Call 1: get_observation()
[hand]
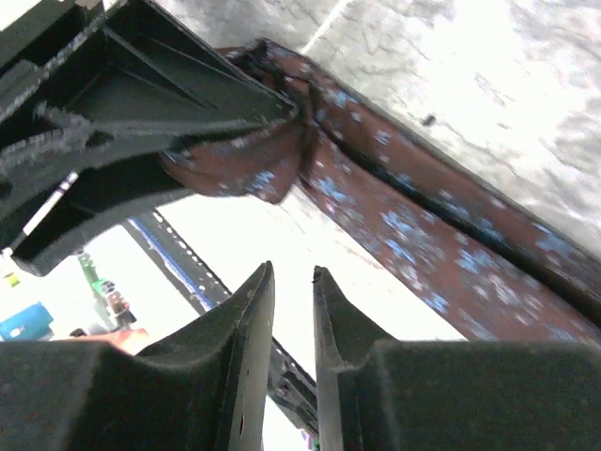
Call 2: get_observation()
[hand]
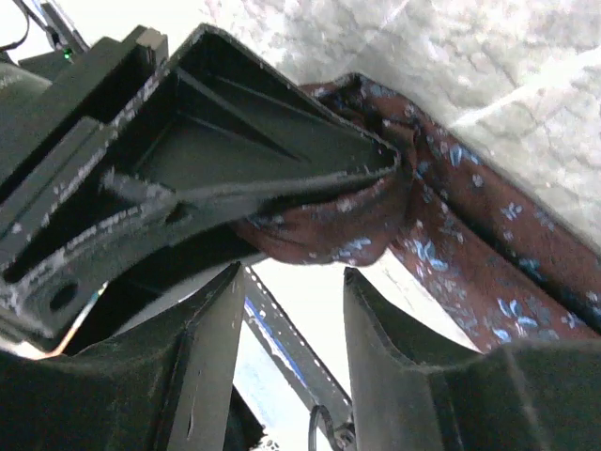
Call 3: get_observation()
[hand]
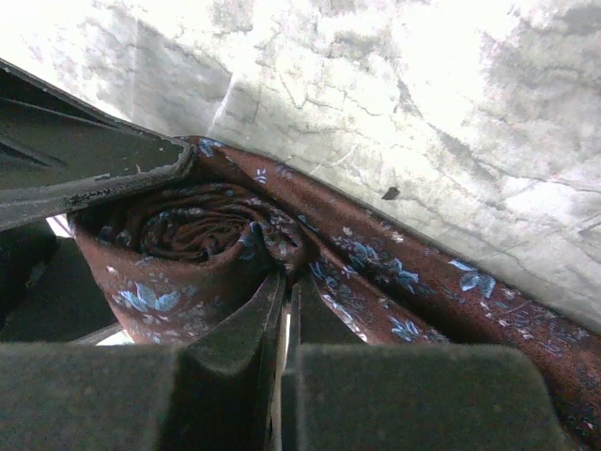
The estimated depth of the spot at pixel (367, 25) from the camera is 7.8 cm.
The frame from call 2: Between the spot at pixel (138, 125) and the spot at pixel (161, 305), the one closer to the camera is the spot at pixel (138, 125).
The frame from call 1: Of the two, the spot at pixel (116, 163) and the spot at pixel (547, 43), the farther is the spot at pixel (116, 163).
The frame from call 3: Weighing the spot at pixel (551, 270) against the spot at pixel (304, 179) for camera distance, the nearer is the spot at pixel (551, 270).
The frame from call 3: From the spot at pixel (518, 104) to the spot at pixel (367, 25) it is 3.2 cm.
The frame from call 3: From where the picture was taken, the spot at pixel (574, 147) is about 6.6 cm away.
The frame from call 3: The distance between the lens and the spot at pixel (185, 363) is 3.5 cm.
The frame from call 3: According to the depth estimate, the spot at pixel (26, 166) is 11.6 cm from the camera.
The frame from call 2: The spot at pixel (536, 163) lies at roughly 11.3 cm from the camera.
